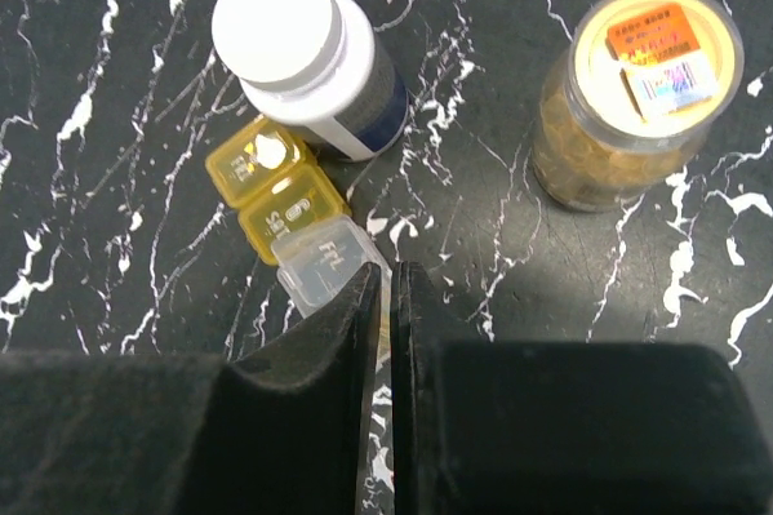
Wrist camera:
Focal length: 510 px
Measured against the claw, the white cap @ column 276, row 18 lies left.
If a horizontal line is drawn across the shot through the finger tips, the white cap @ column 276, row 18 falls above it.
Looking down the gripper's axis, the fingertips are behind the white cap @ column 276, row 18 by 2.3in.
